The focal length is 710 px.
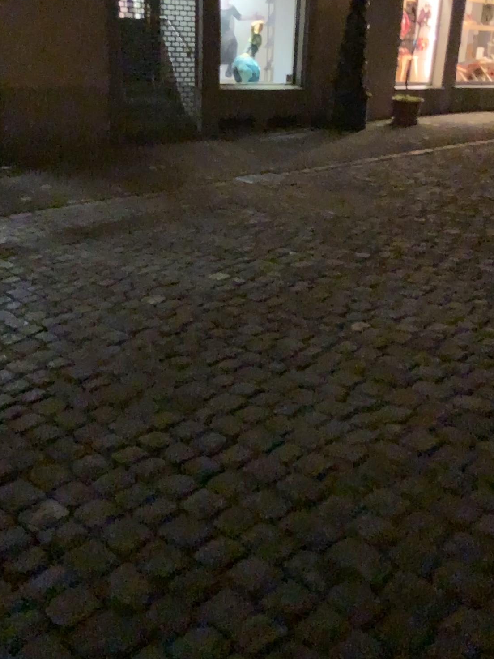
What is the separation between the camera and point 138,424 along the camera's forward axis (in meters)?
2.73

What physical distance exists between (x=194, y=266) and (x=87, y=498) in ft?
8.55

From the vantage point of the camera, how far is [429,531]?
2.05 metres

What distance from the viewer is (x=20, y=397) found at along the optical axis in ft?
9.93

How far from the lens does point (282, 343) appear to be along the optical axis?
3413 millimetres

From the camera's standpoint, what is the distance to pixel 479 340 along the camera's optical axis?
3.33 metres

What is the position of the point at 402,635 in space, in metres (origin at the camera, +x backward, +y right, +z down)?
(-1.69, 0.37, 0.73)

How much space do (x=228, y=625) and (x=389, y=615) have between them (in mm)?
401

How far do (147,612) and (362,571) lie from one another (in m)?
0.57

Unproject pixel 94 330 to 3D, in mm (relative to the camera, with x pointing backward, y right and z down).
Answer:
(-3721, -797, 3)

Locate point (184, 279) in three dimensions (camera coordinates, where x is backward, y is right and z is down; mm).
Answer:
(-4456, -390, -313)

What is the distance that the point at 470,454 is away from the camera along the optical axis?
7.95 ft

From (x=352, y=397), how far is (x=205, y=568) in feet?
3.63

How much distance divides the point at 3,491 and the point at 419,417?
4.93 feet

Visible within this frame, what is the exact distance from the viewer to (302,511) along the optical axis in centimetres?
217

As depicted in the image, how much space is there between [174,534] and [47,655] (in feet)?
1.64

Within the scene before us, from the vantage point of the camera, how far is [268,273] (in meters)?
4.51

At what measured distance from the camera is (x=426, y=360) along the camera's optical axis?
10.3ft
